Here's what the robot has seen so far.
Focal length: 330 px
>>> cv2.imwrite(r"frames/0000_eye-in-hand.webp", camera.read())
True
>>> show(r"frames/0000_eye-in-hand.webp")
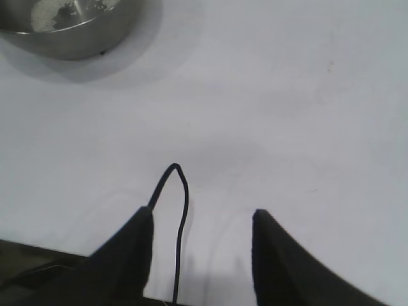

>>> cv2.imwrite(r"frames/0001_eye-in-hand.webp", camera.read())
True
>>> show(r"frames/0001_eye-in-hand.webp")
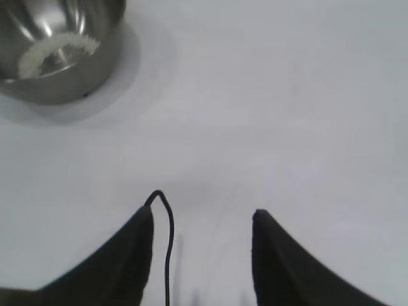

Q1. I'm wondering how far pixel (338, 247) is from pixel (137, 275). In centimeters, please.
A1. Roughly 24.0 centimeters in a straight line.

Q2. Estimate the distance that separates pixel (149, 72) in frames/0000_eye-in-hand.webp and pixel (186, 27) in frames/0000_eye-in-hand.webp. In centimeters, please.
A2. It's about 7.1 centimeters.

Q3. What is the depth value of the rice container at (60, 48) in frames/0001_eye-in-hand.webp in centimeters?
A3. Maybe 40.7 centimeters.

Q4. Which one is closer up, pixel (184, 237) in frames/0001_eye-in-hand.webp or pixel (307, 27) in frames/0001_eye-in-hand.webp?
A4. Pixel (184, 237) in frames/0001_eye-in-hand.webp is nearer.

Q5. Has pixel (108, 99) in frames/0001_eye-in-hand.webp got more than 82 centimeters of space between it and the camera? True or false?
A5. False.

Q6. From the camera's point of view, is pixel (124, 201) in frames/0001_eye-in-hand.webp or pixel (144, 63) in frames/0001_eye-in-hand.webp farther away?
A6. Pixel (144, 63) in frames/0001_eye-in-hand.webp is the farther one.

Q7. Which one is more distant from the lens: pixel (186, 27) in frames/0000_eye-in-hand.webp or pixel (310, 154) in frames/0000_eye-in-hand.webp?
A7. Pixel (186, 27) in frames/0000_eye-in-hand.webp.

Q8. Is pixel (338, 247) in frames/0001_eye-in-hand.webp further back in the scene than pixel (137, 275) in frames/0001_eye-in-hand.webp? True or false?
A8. True.

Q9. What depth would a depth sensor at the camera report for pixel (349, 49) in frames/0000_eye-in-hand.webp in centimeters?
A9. Roughly 35.4 centimeters.

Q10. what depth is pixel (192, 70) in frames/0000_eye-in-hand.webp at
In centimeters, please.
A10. I'd say 34.1 centimeters.

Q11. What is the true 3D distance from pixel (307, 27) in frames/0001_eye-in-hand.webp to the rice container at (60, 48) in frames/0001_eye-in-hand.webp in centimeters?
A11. Close to 31.4 centimeters.

